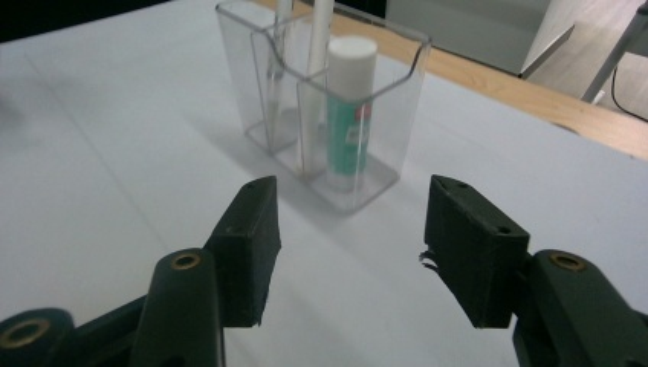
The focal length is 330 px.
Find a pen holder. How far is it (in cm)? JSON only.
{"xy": [333, 133], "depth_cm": 17.9}
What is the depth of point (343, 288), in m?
0.185
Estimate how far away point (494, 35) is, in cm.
145.8
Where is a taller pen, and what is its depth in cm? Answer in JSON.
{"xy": [318, 32], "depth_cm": 21.9}
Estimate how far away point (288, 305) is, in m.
0.179
